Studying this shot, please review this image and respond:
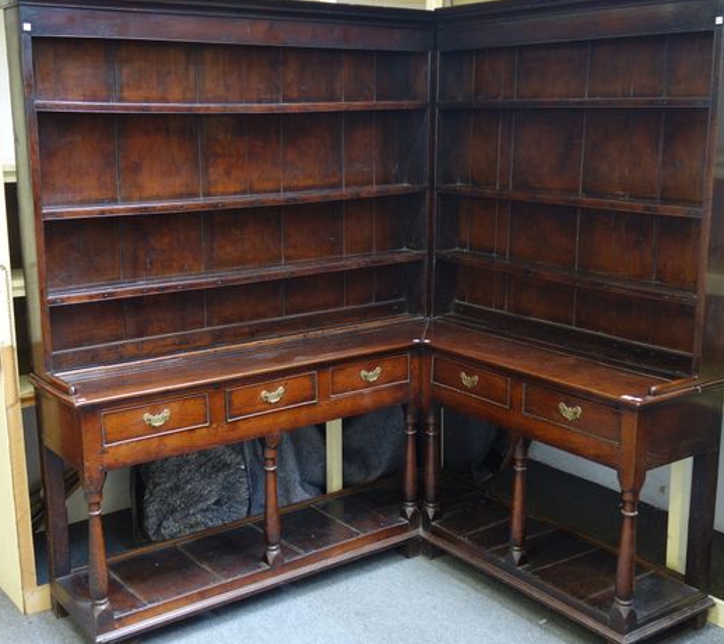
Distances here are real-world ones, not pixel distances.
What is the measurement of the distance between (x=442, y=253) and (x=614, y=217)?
722mm

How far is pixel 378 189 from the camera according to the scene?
3371 mm

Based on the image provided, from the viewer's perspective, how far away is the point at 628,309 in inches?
119

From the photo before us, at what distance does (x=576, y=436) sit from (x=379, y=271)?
111 cm

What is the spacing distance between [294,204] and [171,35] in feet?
2.22

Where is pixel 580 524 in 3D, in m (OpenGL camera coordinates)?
(0.82, -0.76, -3.65)

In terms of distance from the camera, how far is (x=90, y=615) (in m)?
2.79

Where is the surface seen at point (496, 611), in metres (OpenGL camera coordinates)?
(0.42, -0.90, -3.03)

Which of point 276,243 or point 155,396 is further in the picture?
point 276,243

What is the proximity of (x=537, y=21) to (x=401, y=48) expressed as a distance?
0.51 m

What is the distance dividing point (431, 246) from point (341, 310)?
0.40m

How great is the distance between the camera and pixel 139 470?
352 centimetres

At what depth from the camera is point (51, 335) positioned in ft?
9.34

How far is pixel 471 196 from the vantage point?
338 cm

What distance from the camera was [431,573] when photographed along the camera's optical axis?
10.8 feet

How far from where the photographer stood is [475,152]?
11.2ft

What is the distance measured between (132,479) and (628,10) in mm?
2282

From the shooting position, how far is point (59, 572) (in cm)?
303

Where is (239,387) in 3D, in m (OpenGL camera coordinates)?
(-0.36, -0.19, -2.90)

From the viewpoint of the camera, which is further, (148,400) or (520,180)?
(520,180)
